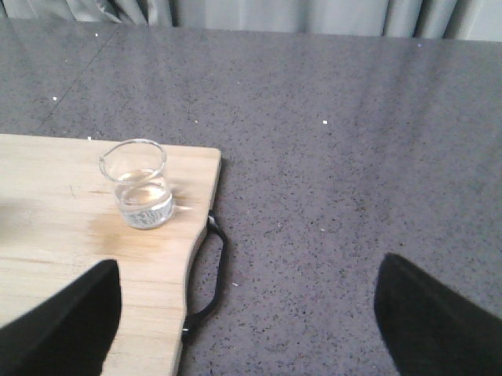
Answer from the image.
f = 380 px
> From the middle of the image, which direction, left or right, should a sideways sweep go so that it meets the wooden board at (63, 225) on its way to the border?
left
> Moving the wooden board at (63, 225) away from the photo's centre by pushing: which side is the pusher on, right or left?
right
